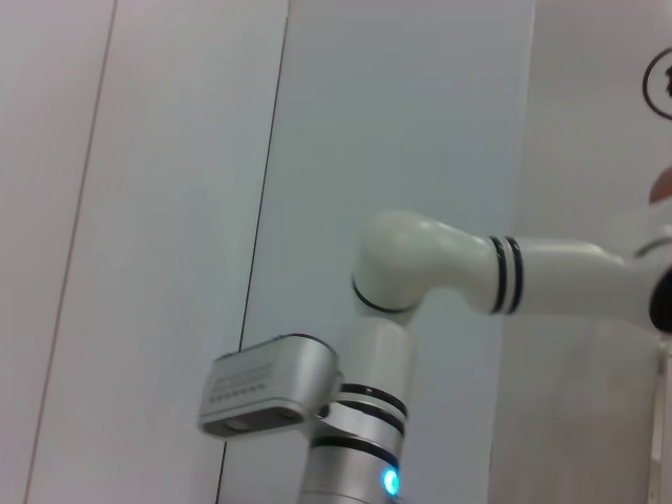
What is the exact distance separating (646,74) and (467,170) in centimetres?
130.6

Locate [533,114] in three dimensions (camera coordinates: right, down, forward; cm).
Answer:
(61.7, -42.1, 194.0)

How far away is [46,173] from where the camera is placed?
58.2 centimetres

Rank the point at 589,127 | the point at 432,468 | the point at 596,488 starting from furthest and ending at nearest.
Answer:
1. the point at 589,127
2. the point at 596,488
3. the point at 432,468

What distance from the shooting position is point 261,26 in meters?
0.96

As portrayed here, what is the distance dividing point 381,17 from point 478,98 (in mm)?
206

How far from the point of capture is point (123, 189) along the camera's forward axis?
68.1 centimetres

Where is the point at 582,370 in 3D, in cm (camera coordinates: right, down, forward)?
(60.7, 27.8, 154.9)

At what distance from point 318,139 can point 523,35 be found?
13.57 inches

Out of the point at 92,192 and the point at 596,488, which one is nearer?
the point at 92,192

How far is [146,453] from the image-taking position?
747 mm

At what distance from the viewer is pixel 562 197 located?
6.147 feet

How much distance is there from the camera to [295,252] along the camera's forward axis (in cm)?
94.3

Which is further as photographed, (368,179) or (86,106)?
(368,179)

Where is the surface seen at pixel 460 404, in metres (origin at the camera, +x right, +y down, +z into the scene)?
(0.175, 0.201, 0.857)

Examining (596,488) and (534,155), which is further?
(534,155)

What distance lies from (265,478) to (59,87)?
577mm

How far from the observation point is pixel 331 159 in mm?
966

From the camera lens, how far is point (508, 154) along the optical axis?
925 millimetres

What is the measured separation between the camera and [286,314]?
0.93 m

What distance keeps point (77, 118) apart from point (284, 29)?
0.50 meters

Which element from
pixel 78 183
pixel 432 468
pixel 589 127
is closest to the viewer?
pixel 78 183

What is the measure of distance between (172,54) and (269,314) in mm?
381
